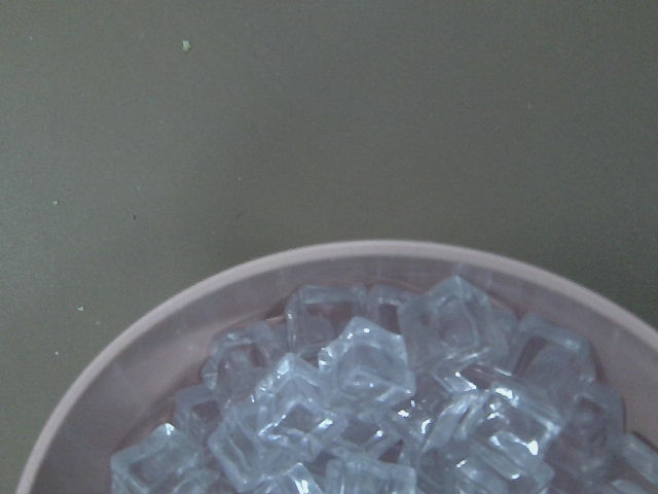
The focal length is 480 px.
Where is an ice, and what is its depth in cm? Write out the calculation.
Position in the image: (364, 364)
Edge pixels: (351, 320), (378, 412)
Span in pixels = √((378 - 351)² + (412 - 320)²) = 96 px
True span ≈ 3.1 cm
Distance from the camera = focal length × true span / span in pixels = 480 × 3.1 / 96 = 15.5 cm
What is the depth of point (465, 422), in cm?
15.2
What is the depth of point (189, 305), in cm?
21.5
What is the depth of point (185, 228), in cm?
21.4
